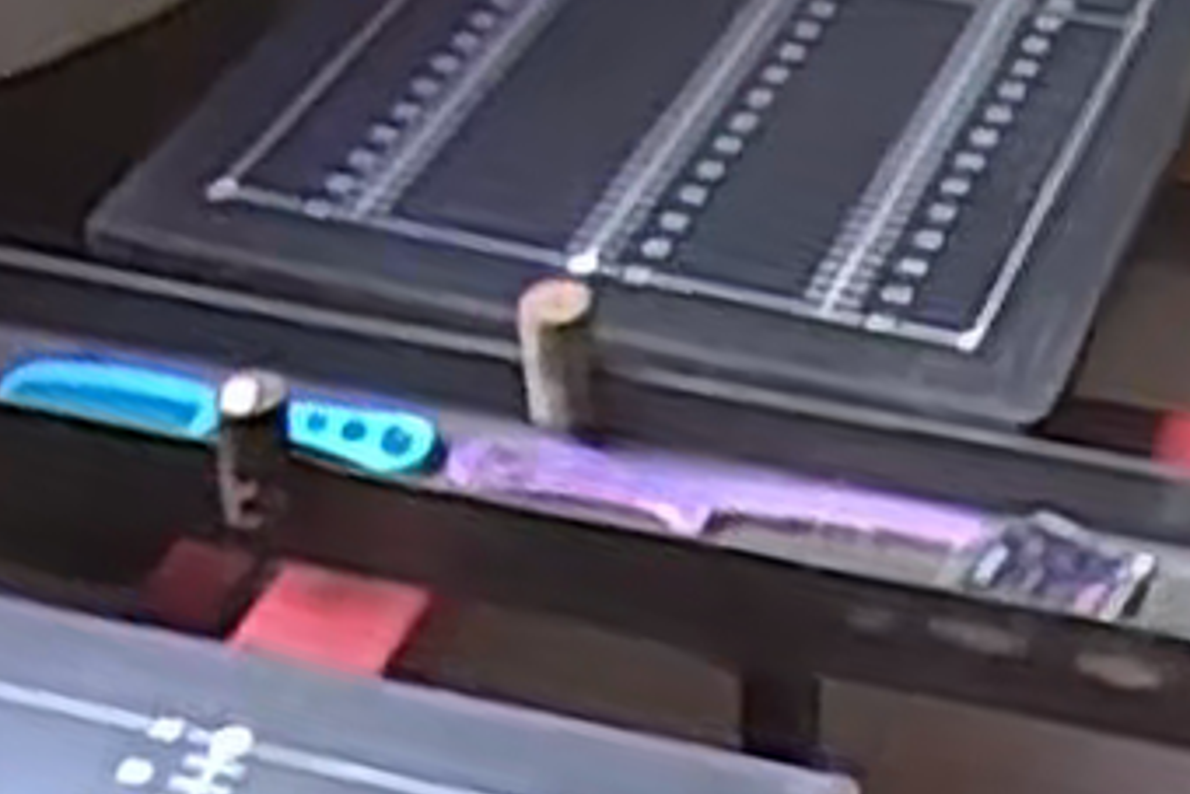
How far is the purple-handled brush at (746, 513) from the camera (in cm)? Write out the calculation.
Edges: (448, 442), (1150, 584)
Physical size across the view ≈ 24.7 cm
Size in pixels = √((1150 - 448)² + (584 - 442)²) = 716 px
Focal length ≈ 2750 px
Distance from the camera = focal length × physical size / size in pixels = 2750 × 24.7 / 716 = 94.9 cm
